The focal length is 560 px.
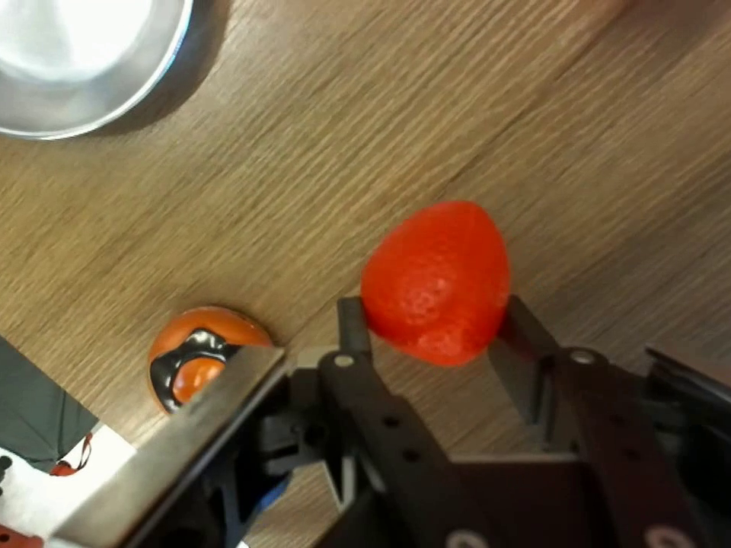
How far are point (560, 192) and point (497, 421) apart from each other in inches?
4.57

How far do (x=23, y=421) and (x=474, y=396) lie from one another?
0.893 m

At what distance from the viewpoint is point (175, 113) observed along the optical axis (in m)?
0.236

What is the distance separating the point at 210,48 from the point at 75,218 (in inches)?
3.91

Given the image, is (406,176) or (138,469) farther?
(406,176)

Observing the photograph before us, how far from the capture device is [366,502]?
0.090 meters

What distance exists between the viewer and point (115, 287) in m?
0.261

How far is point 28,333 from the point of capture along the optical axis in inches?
10.56

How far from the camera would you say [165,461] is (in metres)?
0.093

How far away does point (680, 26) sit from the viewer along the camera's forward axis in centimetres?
22.1

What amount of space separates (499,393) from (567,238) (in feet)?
0.268

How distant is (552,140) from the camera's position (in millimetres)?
236

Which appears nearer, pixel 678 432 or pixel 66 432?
pixel 678 432

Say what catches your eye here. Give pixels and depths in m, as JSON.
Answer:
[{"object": "plate", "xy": [46, 60], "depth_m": 0.229}, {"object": "orange ball", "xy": [441, 277], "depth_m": 0.154}]

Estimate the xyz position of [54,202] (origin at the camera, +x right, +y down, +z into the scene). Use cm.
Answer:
(-14.2, -3.3, 24.9)

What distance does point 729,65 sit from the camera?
0.740ft

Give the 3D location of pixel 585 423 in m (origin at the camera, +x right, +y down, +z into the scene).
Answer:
(0.039, 0.027, 0.102)

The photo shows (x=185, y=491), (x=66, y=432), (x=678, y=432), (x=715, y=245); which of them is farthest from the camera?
(x=66, y=432)
